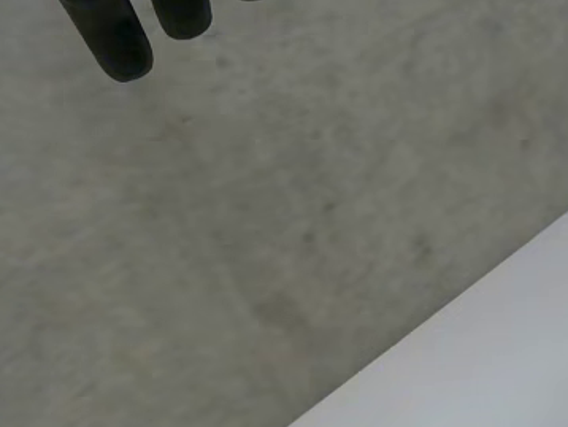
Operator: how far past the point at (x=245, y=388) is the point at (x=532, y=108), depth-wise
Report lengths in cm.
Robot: roughly 13.5 centimetres
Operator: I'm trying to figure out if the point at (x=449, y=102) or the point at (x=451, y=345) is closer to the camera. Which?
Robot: the point at (x=451, y=345)
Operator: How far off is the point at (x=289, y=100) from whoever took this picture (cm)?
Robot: roughly 66.6 centimetres
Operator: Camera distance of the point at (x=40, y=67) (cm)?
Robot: roughly 59.7 centimetres
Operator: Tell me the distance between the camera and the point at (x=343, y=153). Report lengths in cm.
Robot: roughly 68.0 centimetres
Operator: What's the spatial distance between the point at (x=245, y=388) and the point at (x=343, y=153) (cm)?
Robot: roughly 26.6 centimetres
